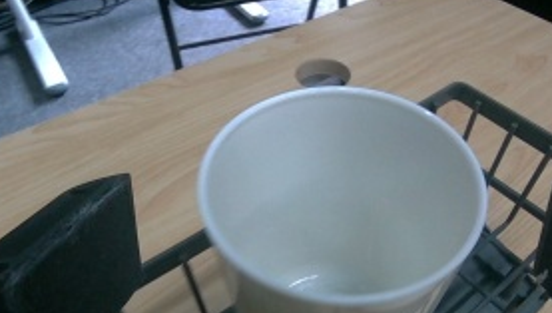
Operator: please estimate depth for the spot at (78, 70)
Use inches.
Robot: 58.3 in
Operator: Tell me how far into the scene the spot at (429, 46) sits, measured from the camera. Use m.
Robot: 0.415 m
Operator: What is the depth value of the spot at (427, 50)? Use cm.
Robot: 41.0 cm
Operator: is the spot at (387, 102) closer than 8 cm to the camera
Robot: no
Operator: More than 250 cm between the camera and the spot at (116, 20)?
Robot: no
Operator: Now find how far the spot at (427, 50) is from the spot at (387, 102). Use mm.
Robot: 310 mm
